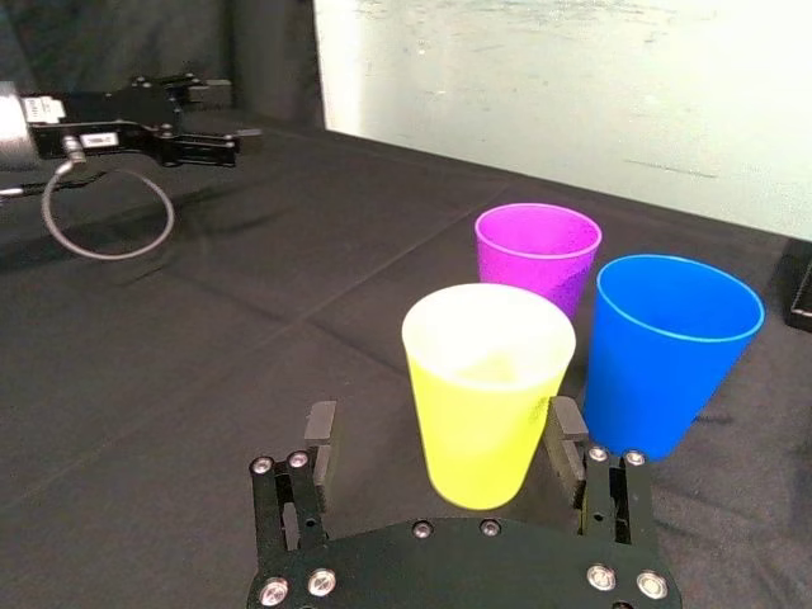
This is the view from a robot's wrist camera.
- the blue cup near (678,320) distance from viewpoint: 239 mm
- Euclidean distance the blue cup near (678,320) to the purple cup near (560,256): 66 mm
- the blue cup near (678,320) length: 92 mm
